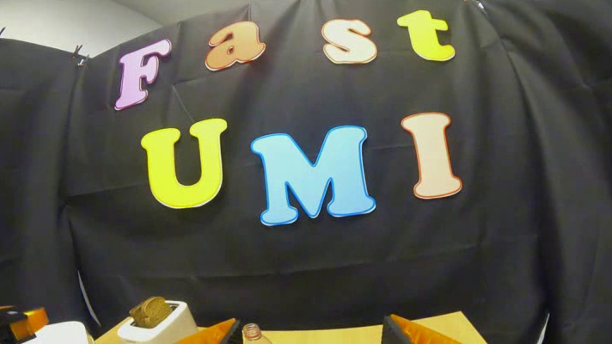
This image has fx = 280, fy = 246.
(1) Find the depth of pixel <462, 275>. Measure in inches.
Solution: 26.4 inches
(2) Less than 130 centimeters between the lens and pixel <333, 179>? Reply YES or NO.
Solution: YES
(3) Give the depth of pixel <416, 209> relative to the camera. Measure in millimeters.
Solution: 718 millimeters
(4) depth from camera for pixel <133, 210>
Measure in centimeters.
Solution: 79.4 centimeters
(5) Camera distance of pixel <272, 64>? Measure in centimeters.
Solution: 82.3 centimeters
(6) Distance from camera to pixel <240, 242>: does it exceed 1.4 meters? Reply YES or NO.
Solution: NO
